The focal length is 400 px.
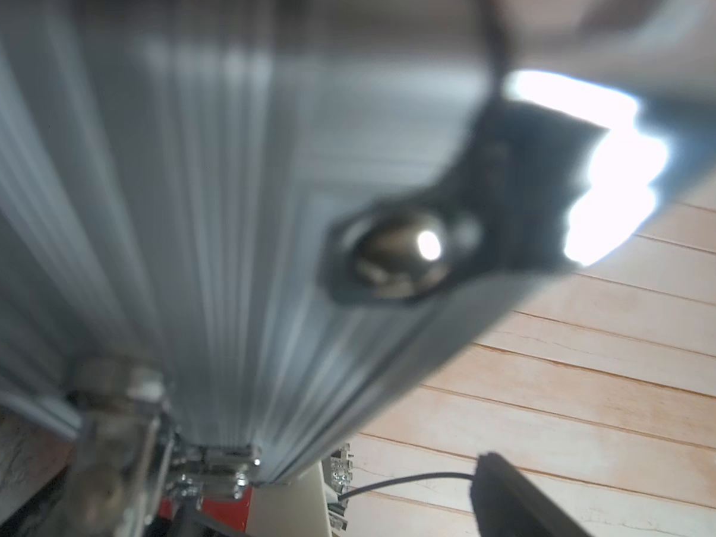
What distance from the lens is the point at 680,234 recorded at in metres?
0.645

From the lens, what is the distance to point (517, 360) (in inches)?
23.34

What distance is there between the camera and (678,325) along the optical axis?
645 millimetres

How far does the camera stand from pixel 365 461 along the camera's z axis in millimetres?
540

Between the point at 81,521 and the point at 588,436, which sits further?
the point at 588,436

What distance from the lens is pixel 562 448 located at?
60.5 centimetres

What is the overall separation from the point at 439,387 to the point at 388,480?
12.8cm

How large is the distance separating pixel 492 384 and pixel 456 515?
16.4 centimetres

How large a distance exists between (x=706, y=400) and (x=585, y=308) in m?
0.203

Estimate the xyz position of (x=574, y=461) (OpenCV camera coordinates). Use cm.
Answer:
(27.8, 23.8, 60.8)

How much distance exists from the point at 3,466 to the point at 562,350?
0.627 metres

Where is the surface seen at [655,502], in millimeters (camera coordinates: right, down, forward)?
(385, 289, 633)

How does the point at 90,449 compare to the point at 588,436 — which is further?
the point at 588,436

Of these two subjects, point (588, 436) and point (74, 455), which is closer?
point (74, 455)

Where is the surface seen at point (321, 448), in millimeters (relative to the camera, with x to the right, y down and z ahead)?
(-9, 38, 93)

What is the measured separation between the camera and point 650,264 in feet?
2.088

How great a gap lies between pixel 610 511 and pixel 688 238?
363 millimetres

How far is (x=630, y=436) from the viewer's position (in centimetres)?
62.8

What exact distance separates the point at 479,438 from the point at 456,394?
0.061m

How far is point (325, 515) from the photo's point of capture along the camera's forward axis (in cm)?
19.9

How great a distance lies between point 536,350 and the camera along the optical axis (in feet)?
1.968
